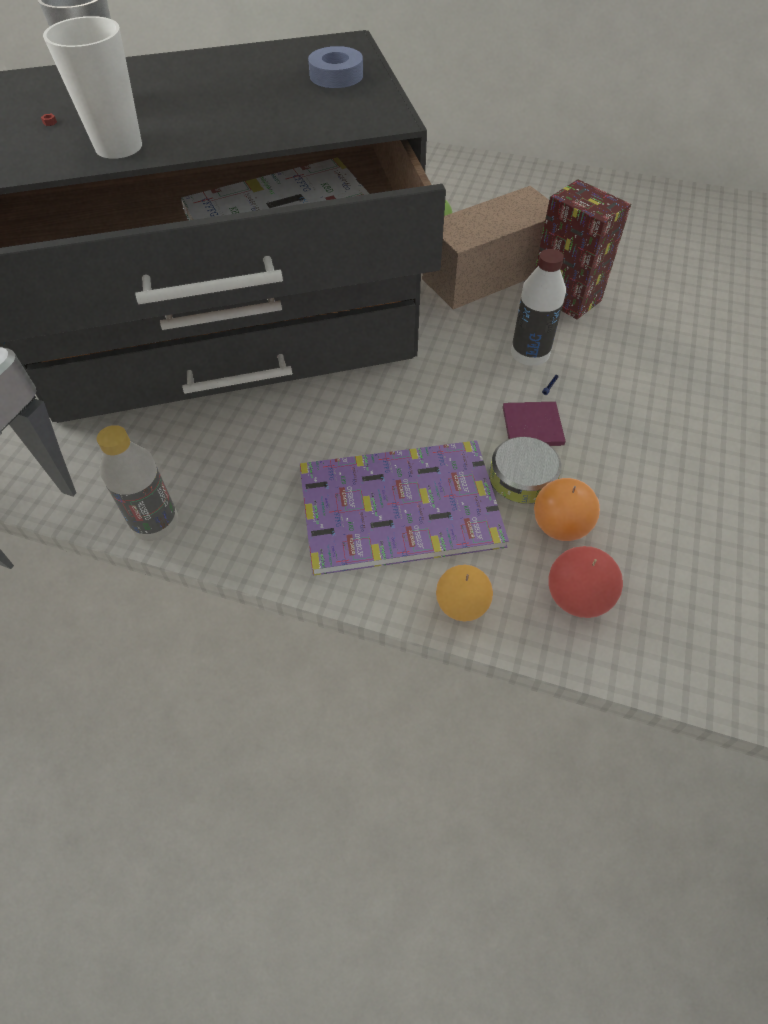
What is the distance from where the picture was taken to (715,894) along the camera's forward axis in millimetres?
1128

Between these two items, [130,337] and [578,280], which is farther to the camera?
[578,280]

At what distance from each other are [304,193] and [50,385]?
397 mm

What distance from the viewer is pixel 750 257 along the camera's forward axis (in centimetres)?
111.8

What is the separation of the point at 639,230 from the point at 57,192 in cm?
90.8

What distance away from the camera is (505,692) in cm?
132.9

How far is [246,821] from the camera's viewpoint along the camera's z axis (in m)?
1.20

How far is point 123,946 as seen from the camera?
1.09 metres

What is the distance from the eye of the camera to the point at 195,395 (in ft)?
3.05

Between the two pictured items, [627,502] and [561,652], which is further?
[627,502]

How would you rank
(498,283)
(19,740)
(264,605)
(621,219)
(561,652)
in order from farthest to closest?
(19,740)
(498,283)
(621,219)
(264,605)
(561,652)

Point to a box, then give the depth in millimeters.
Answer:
[489, 247], 991 millimeters

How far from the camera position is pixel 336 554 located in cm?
77.9

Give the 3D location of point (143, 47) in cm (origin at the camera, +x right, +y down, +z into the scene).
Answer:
(-48.8, -94.2, 137.5)

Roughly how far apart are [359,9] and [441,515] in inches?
38.62

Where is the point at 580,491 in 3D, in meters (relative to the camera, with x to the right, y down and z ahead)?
(0.221, -0.023, 0.762)

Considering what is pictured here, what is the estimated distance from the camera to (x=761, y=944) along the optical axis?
3.568 ft

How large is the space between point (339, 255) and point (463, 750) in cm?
92.7
